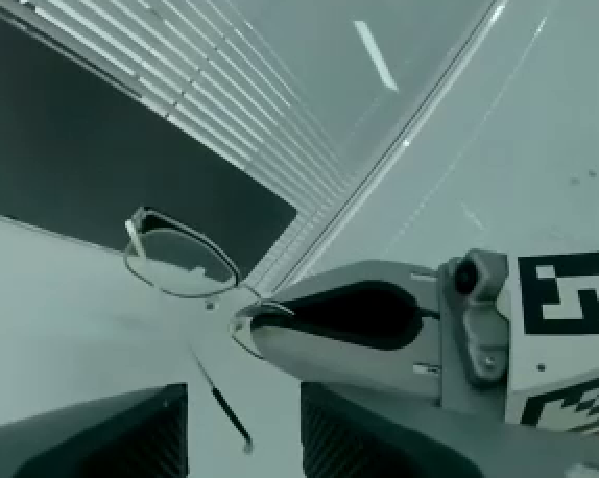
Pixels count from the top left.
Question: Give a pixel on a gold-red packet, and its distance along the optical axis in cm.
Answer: No gold-red packet in this image.

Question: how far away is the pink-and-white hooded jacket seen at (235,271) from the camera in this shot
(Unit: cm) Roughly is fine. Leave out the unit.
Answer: No pink-and-white hooded jacket in this image.

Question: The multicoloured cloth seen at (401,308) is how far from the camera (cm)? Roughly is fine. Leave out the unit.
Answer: No multicoloured cloth visible.

Question: Find the dark panel and give the pixel.
Answer: (49,134)

